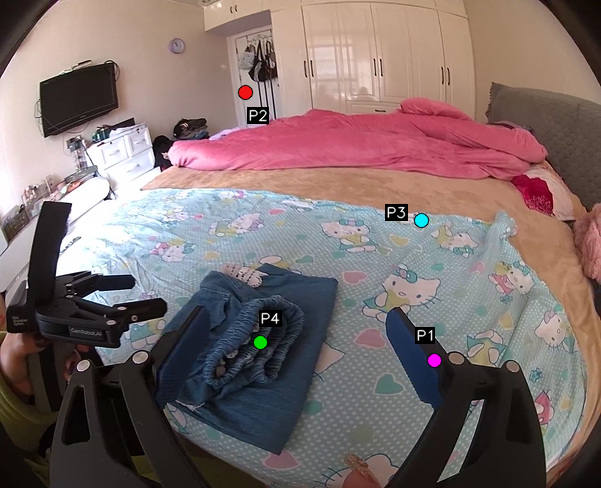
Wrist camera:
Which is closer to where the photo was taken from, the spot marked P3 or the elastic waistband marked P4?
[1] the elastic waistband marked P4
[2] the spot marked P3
1
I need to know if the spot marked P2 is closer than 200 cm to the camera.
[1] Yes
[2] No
2
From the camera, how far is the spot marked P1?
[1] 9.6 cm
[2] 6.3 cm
2
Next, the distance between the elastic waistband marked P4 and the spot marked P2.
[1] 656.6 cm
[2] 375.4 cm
2
